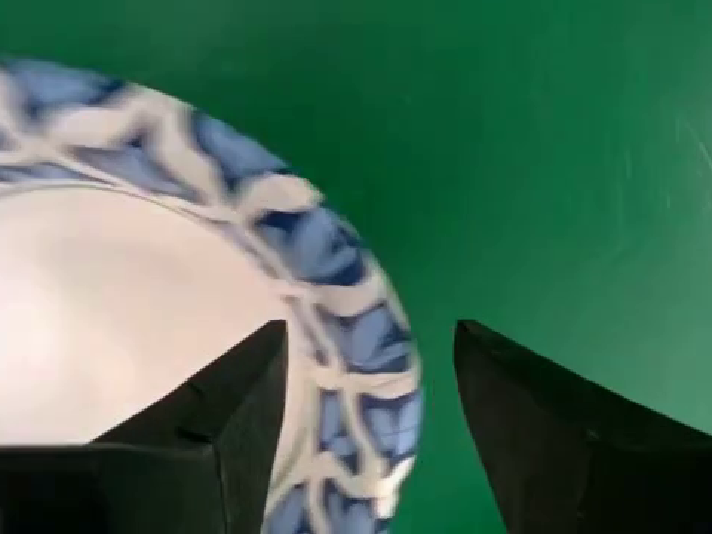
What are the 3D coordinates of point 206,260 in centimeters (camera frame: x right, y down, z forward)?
(-4.3, -0.2, 13.7)

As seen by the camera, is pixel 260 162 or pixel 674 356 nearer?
pixel 260 162

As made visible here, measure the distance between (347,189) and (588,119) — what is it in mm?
76

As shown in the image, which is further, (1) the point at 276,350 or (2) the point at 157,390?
(2) the point at 157,390

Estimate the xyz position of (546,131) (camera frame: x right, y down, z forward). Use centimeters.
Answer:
(5.8, -4.1, 14.8)

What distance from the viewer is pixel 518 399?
3.17 inches

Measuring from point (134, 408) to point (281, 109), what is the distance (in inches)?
3.99

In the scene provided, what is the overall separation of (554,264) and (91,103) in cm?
13.7

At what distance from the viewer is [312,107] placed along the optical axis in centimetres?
13.9

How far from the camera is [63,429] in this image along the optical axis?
0.15 m

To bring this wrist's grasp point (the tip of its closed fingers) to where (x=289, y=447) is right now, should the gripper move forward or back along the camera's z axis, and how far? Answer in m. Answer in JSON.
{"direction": "forward", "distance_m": 0.031}

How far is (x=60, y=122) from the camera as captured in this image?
9.4 centimetres

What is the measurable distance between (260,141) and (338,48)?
0.113 feet

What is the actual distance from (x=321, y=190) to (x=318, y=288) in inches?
1.82

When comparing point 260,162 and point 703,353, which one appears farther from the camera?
point 703,353

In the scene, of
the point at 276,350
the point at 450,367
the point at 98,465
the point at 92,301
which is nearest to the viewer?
the point at 98,465

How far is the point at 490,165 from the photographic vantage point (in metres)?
0.15

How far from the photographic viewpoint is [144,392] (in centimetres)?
14.6

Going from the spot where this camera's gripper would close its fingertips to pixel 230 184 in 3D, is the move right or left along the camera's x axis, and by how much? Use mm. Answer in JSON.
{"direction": "left", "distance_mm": 32}

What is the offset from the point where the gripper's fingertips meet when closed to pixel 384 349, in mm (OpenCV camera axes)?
(0, 0, 2)

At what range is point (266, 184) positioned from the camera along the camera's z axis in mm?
99

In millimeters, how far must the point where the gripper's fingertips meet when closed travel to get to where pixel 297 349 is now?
37

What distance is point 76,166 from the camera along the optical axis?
0.346ft

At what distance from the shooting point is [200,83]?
5.31 inches

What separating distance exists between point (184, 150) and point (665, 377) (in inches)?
6.88

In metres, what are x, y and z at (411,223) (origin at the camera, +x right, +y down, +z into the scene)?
(0.017, -0.013, 0.150)

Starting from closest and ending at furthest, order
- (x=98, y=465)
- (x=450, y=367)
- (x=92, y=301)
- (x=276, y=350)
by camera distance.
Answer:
1. (x=98, y=465)
2. (x=276, y=350)
3. (x=92, y=301)
4. (x=450, y=367)
